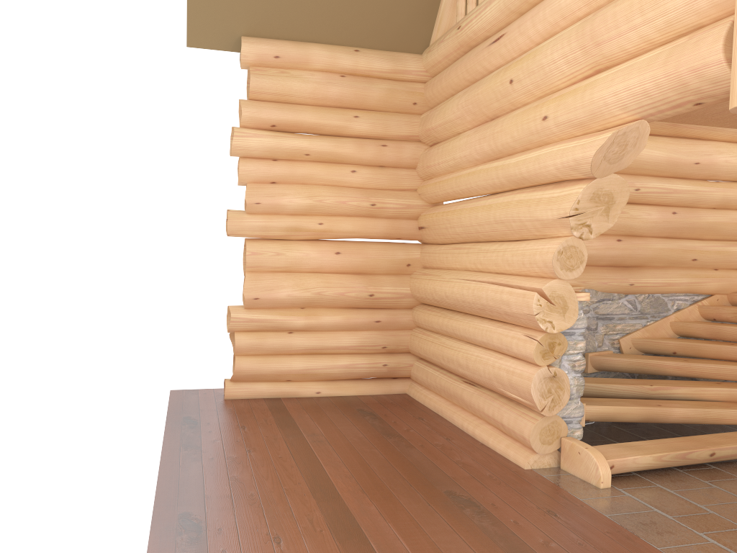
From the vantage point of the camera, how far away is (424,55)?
26.7ft

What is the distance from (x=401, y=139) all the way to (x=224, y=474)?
15.8 ft

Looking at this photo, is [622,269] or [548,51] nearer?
[548,51]

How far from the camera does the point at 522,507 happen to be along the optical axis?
15.0 ft

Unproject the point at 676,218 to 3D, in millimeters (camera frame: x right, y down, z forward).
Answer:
(3450, -648, 7141)

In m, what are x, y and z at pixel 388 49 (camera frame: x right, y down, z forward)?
(0.25, -2.89, 8.12)

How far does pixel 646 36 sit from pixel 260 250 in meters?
4.97

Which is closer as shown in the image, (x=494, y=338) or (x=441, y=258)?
(x=494, y=338)

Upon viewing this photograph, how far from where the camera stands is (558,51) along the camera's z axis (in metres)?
5.08

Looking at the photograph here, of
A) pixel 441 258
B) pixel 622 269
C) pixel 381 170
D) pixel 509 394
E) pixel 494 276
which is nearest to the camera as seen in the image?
pixel 509 394

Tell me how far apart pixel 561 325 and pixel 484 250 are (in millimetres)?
1440

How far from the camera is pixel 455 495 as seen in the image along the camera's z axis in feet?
15.7

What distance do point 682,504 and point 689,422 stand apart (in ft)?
4.82

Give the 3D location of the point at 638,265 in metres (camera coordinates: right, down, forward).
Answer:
(3.02, -0.12, 7.14)

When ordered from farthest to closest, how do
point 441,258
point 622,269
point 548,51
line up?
1. point 441,258
2. point 622,269
3. point 548,51

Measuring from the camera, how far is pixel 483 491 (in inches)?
193

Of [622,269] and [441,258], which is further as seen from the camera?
[441,258]

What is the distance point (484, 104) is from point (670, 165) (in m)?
2.31

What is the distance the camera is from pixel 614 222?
5.19m

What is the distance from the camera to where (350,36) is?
311 inches

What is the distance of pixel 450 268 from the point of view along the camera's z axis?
295 inches

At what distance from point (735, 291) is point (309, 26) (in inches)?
234

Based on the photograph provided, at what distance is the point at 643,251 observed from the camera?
7.02 metres
